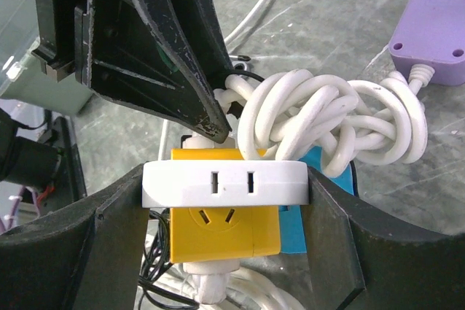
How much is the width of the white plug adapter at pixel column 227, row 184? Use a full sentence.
The breadth of the white plug adapter at pixel column 227, row 184 is about 16 millimetres.

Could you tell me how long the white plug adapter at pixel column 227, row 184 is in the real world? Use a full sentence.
From one end to the other, the white plug adapter at pixel column 227, row 184 is roughly 60 millimetres.

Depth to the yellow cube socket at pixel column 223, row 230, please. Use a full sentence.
Seen from the camera, the yellow cube socket at pixel column 223, row 230 lies at a depth of 139 millimetres.

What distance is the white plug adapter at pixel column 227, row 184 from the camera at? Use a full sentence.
Relative to the camera, the white plug adapter at pixel column 227, row 184 sits at a depth of 110 millimetres.

